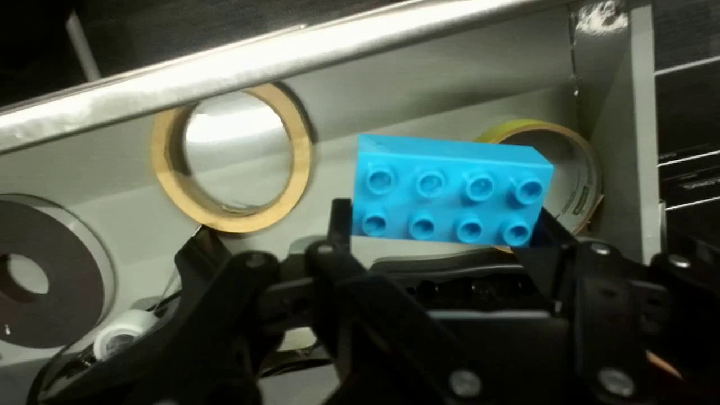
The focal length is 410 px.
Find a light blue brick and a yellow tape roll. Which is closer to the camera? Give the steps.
Light blue brick: pixel (450, 194), depth ≈ 14.6 cm
Yellow tape roll: pixel (585, 174), depth ≈ 25.6 cm
Comparison: 14.6 < 25.6
Closer to the camera: light blue brick
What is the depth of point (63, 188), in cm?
30.3
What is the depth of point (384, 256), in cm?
29.5
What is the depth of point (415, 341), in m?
0.08
